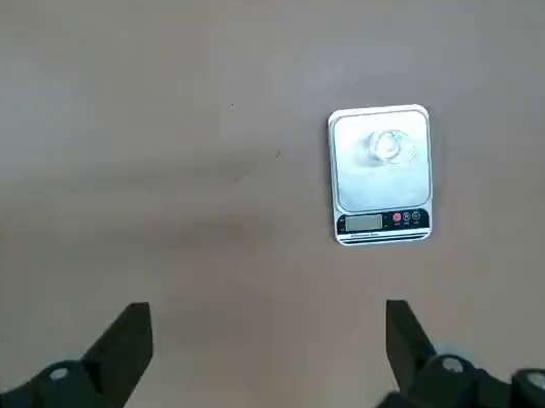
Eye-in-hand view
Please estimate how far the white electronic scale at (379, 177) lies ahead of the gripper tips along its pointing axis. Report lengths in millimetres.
About 424 millimetres.
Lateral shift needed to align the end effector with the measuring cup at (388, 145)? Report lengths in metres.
Right 0.142 metres.
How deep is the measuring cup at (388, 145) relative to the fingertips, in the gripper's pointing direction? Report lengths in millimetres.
About 420 millimetres.
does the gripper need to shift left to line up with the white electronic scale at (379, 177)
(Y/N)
N.
